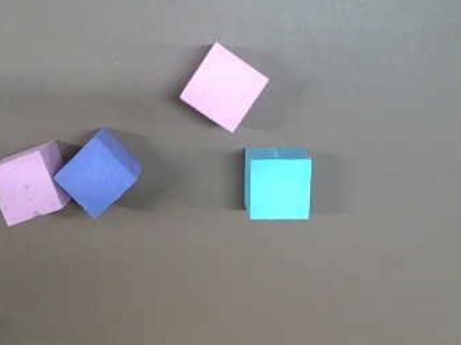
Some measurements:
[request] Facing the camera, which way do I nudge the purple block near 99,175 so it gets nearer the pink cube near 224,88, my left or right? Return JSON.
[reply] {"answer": "left"}
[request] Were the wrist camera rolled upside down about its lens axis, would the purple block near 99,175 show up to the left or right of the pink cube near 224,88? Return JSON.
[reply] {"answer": "right"}
